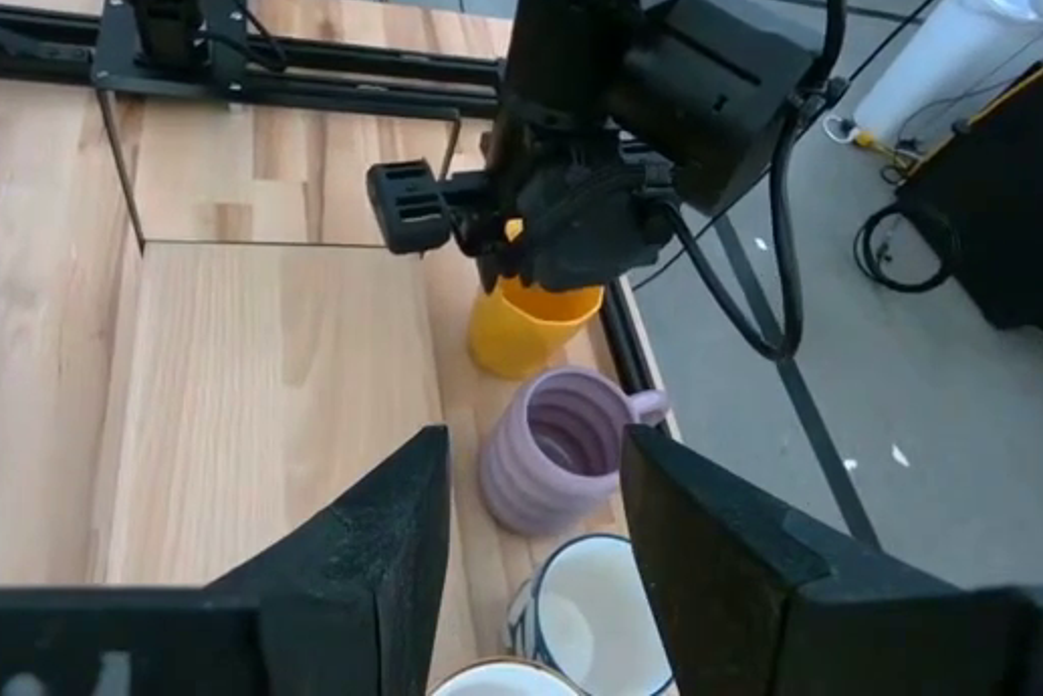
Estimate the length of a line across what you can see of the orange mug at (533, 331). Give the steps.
True size ≈ 8.0 cm
Endpoints: (471, 324), (575, 336)
Apparent size = √((575 − 471)² + (336 − 324)²) = 105 px
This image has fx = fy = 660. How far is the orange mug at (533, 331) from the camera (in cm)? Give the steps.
Depth = focal length × true size ÷ apparent size = 660 × 8.0 ÷ 105 = 50.3 cm
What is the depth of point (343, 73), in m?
0.660
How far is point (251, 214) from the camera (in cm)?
55.0
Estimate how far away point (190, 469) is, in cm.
39.1
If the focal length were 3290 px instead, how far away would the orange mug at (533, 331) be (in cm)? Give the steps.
Depth = focal length × true size ÷ apparent size = 3290 × 8.0 ÷ 105 = 250.7 cm
